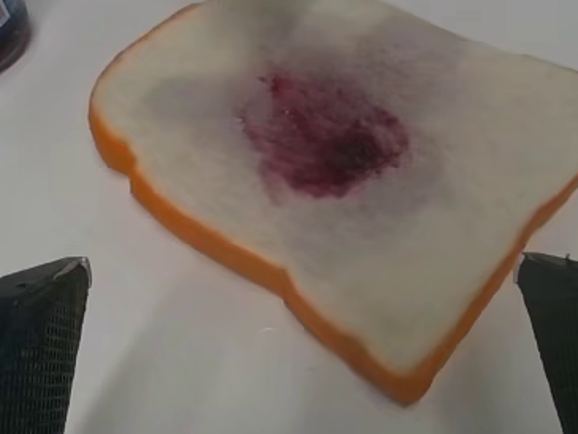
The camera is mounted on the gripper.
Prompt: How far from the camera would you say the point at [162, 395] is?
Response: 138 mm

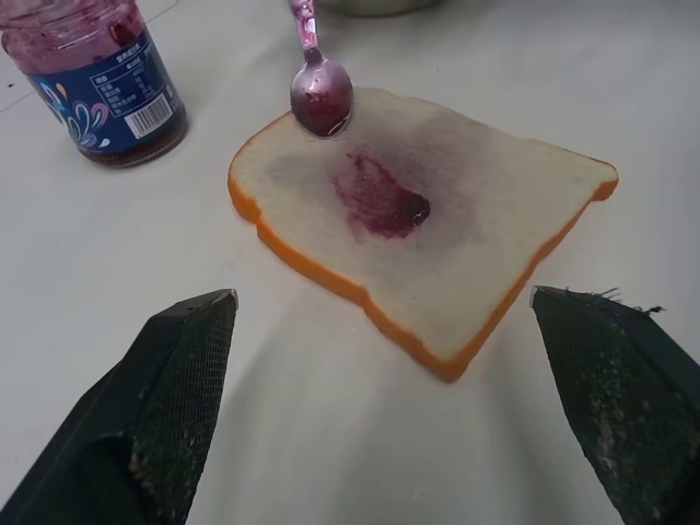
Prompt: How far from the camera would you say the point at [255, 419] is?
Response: 130 mm

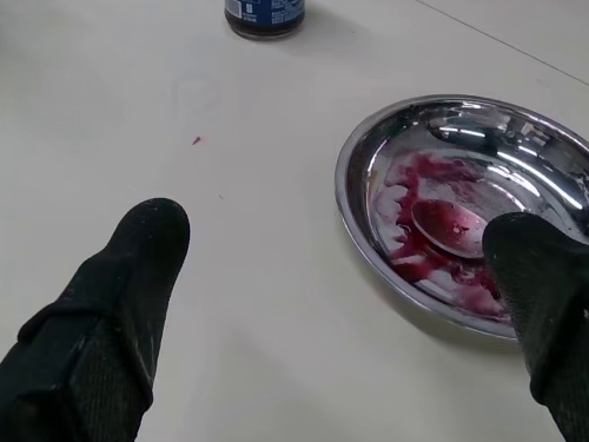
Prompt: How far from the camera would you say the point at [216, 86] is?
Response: 288 mm

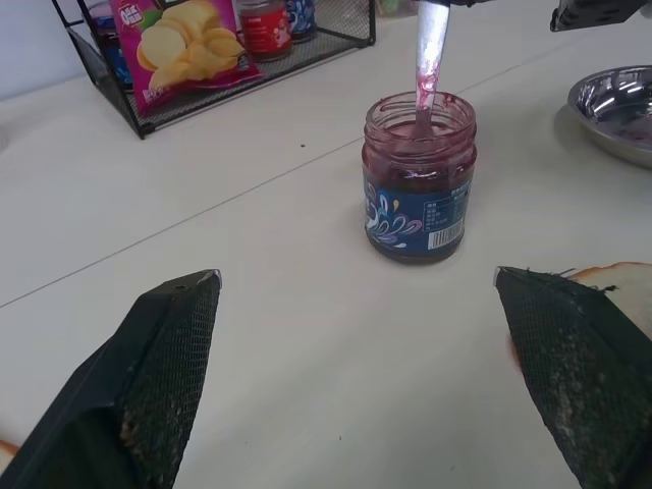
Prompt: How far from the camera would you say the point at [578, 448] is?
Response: 71 mm

